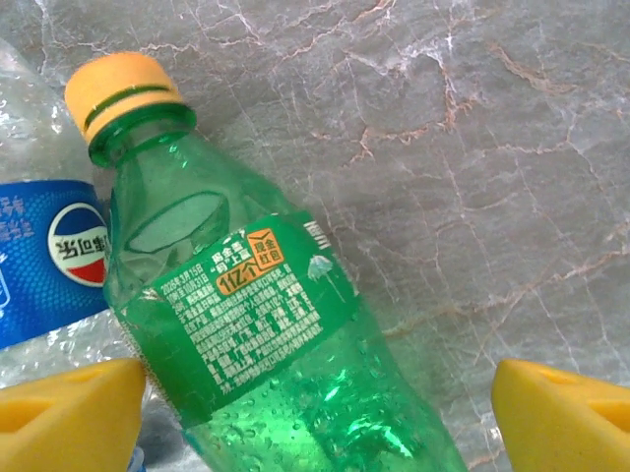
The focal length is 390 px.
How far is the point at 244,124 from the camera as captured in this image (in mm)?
142

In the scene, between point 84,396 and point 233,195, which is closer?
point 84,396

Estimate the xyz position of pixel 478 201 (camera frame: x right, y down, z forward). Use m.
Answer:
(0.055, -0.011, 0.133)

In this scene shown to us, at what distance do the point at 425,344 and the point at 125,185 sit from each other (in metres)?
0.108

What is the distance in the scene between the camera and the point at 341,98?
0.138m

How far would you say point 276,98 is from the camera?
0.461ft

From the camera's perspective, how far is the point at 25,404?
0.070m

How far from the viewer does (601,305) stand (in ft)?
0.422

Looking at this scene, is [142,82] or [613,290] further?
[613,290]

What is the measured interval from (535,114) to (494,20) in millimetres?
35

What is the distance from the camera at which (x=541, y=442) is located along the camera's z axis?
7.4 centimetres

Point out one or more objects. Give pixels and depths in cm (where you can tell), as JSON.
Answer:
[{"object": "grey stone-patterned table", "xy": [472, 148], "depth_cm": 13.3}, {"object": "green bottle", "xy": [266, 334], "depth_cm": 8.4}, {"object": "clear bottle", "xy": [44, 256]}, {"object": "yellow-orange cap", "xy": [120, 88], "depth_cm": 10.2}]

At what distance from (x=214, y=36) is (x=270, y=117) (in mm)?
38

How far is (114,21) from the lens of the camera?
0.483 ft

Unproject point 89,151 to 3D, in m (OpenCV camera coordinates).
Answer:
(-0.063, -0.022, 0.104)

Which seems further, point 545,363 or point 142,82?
point 545,363

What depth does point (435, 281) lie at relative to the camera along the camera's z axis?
0.135 m
